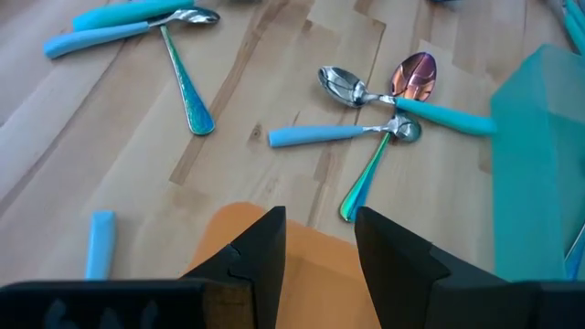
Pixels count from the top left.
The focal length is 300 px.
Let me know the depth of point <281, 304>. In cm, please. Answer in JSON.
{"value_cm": 21.7}
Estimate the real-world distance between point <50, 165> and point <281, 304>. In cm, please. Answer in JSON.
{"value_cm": 20.4}
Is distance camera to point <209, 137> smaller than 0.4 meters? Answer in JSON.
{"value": true}
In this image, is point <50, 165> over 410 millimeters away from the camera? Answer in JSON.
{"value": false}
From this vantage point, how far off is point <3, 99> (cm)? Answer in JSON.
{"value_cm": 23.5}
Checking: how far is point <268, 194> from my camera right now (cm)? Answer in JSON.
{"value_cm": 24.6}
